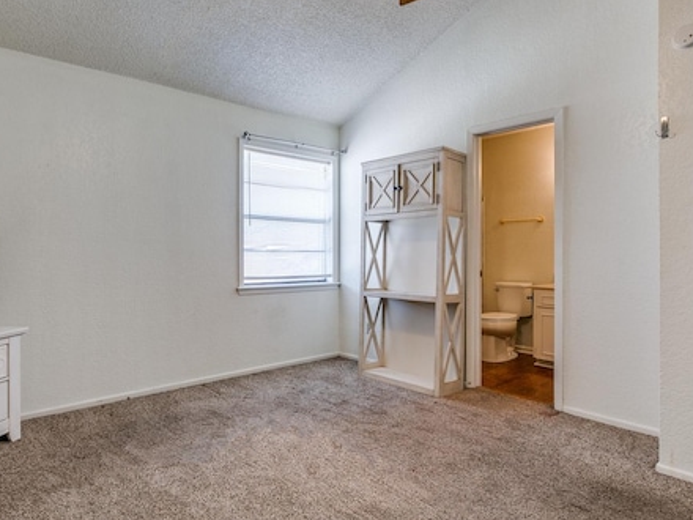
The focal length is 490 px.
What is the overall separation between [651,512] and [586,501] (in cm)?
23

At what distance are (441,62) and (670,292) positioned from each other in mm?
2522

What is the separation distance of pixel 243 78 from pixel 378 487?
10.2 feet

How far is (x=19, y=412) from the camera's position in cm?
278

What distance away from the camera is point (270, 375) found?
4293mm

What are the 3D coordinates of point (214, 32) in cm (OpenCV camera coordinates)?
(-93, -160, 336)

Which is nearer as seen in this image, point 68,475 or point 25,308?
point 68,475

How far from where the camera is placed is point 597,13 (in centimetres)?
328

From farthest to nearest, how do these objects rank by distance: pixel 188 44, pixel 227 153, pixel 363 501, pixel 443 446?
pixel 227 153
pixel 188 44
pixel 443 446
pixel 363 501

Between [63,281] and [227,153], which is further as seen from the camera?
[227,153]

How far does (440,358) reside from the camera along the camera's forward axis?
3.79 m

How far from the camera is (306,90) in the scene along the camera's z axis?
14.1 ft

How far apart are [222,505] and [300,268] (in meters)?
2.84

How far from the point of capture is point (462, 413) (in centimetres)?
341

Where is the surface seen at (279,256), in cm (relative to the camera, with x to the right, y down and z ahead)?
(-64, -4, 461)

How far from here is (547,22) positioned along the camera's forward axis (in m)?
3.53

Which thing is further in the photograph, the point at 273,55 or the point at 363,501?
the point at 273,55

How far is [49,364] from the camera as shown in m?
3.18

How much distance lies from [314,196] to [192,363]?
198 cm

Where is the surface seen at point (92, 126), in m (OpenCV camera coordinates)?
(-1.81, -0.95, 3.35)

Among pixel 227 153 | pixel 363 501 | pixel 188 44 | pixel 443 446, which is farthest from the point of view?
pixel 227 153

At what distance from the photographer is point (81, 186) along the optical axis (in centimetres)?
330

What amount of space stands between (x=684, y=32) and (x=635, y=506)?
2151 mm
